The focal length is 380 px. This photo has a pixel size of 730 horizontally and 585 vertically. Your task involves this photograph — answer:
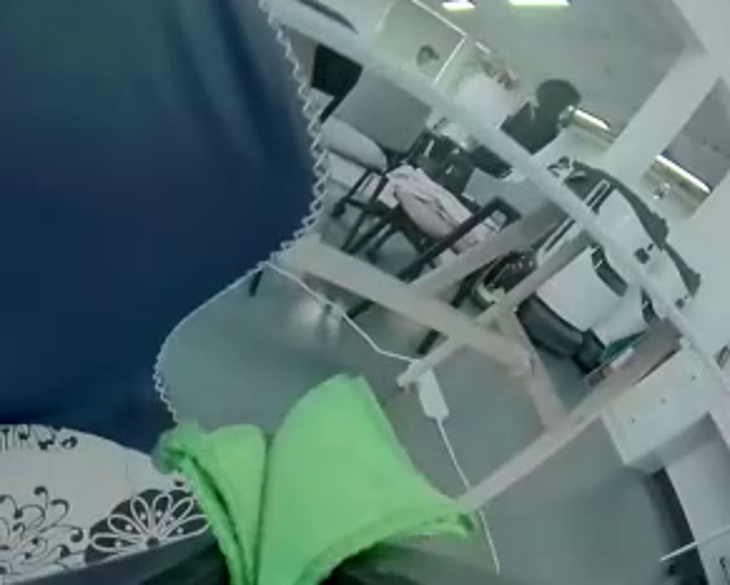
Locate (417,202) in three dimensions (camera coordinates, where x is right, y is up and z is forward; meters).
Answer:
(0.176, 0.297, 1.272)

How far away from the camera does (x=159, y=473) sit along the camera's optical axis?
0.224m

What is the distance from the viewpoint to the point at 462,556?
0.874m

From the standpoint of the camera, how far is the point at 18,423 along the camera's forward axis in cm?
18.9

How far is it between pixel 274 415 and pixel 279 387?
89 millimetres

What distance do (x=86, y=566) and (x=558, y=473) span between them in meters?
1.756

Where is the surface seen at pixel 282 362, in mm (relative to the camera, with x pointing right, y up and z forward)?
(-232, -199, 1041)

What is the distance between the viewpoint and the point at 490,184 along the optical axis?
59.41 inches

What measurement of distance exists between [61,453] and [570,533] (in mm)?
1661

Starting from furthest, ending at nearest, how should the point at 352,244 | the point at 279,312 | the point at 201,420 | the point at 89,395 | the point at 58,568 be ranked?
1. the point at 352,244
2. the point at 279,312
3. the point at 201,420
4. the point at 89,395
5. the point at 58,568

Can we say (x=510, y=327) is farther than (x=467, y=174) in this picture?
No

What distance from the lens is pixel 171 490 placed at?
22.1 cm

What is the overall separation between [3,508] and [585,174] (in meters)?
2.741

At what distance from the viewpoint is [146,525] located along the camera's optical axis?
0.646 ft

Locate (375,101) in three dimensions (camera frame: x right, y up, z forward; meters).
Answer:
(0.051, 0.649, 1.265)

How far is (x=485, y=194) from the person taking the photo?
1.531m

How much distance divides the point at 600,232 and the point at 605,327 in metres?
2.660

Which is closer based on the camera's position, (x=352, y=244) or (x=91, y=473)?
(x=91, y=473)

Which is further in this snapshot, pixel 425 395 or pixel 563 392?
pixel 563 392

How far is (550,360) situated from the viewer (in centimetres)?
238.3

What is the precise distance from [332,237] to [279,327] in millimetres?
742

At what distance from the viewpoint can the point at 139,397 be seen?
0.881ft

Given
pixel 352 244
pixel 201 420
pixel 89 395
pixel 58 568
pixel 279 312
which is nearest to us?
pixel 58 568
